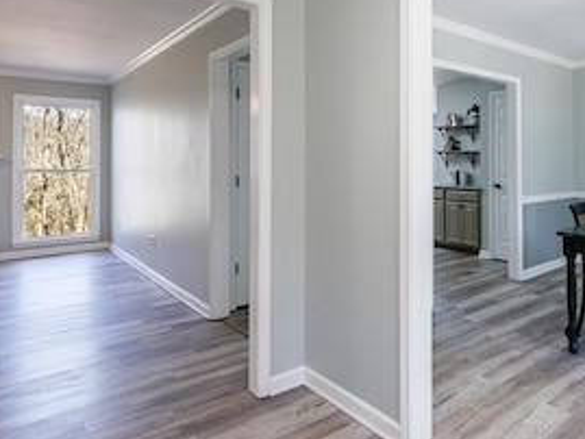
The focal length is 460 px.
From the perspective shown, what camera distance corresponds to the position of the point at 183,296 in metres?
5.00

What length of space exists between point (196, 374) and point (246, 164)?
1.81m

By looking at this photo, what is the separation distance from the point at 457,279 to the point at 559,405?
2.71 m

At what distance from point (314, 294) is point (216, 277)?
5.32 feet

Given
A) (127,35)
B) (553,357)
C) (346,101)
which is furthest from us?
(127,35)

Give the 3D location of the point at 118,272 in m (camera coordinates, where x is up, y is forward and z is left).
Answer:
(-0.53, 6.42, 1.83)

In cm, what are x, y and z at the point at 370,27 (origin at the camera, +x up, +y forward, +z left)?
(96, 214, -40)

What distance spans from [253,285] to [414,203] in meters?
1.19

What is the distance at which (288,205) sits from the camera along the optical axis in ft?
9.16

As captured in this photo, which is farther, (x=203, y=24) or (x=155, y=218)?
(x=155, y=218)

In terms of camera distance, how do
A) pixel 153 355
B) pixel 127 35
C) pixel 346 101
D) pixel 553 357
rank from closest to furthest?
pixel 346 101
pixel 553 357
pixel 153 355
pixel 127 35

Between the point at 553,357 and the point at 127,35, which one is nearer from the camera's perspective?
the point at 553,357

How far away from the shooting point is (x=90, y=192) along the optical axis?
26.3 ft

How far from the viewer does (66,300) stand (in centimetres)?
530

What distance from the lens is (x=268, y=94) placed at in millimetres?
2657

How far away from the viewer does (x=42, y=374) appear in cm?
359

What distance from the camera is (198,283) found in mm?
4637

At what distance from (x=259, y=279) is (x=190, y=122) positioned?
240 centimetres

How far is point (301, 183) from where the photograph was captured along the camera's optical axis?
2.81 metres

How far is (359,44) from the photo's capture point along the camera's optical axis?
223 cm

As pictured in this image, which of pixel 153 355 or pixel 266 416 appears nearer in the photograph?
pixel 266 416

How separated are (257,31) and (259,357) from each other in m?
1.82

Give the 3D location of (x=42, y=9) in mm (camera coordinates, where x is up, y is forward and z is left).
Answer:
(1812, 4402, 1939)
